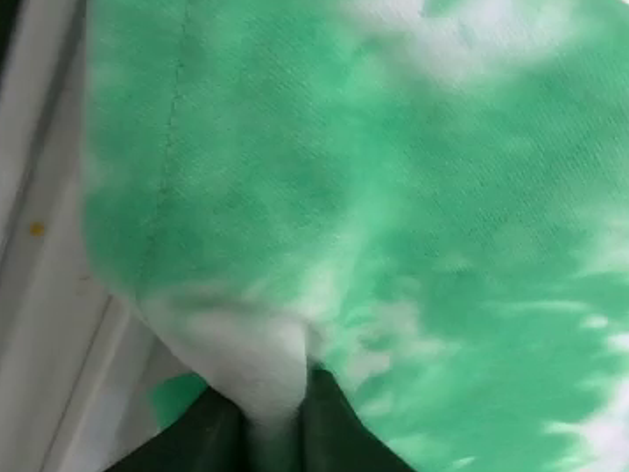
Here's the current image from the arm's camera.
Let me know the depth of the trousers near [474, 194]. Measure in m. 0.128 m
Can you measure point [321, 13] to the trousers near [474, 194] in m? 0.043 m
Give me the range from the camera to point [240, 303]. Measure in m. 0.121 m
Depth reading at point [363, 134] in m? 0.122 m
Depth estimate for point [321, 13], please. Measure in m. 0.111 m
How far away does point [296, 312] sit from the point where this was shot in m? 0.125 m
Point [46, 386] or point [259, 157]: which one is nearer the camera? Point [259, 157]
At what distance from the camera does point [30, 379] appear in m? 0.147 m
